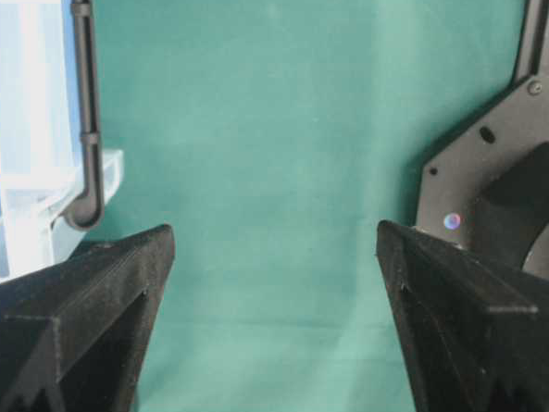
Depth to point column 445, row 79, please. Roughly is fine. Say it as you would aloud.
thirty-nine centimetres
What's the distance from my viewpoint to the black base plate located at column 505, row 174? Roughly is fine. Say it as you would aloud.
thirty-nine centimetres
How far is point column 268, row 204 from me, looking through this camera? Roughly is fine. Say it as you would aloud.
forty-two centimetres
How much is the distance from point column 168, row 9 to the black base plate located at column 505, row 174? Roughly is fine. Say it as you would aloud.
twenty-four centimetres
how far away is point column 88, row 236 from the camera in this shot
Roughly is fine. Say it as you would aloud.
forty-two centimetres
